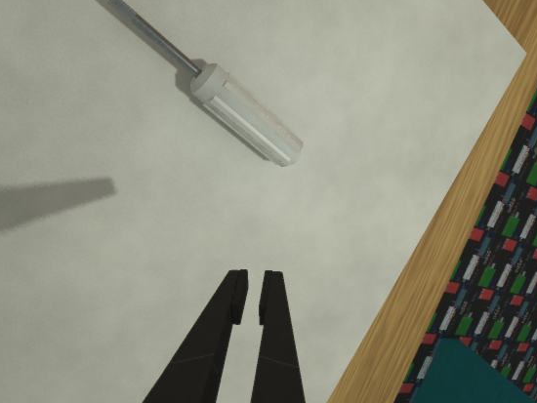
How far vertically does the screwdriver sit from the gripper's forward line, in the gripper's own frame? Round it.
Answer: Approximately 4 centimeters up.
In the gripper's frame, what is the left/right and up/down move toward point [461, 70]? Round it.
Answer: It needs 12 centimeters to the right and 3 centimeters up.
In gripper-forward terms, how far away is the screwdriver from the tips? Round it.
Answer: Still 8 centimeters.
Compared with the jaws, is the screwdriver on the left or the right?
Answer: Left, as far as I can tell.
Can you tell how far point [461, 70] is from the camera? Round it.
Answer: Looks like 25 centimeters.
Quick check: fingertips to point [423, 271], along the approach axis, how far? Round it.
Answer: Still 14 centimeters.
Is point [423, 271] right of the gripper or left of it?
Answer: Point [423, 271]? right.
